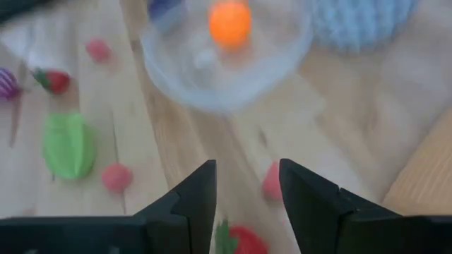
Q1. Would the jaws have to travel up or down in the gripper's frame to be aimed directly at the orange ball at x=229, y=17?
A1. up

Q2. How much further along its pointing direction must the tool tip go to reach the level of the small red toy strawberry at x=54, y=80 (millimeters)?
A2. 221 millimeters

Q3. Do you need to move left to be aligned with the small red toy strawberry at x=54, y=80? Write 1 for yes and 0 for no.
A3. 1

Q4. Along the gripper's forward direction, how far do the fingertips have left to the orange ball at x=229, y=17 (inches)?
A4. 7.3 inches

